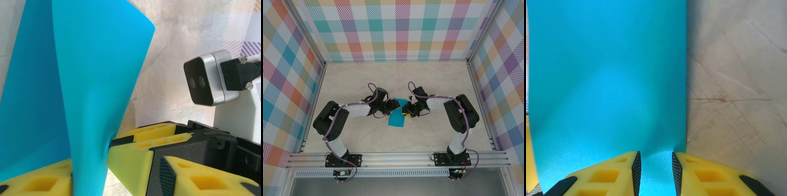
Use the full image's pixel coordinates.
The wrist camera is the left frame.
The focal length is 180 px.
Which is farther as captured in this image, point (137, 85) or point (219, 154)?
point (137, 85)

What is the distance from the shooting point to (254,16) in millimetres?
548

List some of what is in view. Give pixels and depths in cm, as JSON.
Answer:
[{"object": "tabletop", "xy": [183, 25], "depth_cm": 20.8}, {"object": "paper", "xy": [92, 79], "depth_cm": 11.9}]

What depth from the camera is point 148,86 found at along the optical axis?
0.597ft

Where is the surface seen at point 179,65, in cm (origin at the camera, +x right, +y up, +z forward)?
(6.3, 4.1, 22.9)

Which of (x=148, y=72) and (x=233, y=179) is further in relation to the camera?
(x=148, y=72)

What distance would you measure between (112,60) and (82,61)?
2.7 cm

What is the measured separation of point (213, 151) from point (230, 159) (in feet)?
0.039

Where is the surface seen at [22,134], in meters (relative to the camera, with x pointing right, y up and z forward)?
(-0.059, -0.020, 0.093)

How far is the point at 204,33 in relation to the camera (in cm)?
26.8

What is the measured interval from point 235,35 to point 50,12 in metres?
0.447

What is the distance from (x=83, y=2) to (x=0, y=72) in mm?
58

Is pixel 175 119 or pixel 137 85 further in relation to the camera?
pixel 175 119

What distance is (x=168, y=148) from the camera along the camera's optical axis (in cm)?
11.4

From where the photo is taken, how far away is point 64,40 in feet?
0.319

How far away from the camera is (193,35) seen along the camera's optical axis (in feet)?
0.778

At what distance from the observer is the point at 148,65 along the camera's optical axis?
172 mm

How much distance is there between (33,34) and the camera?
0.085 m
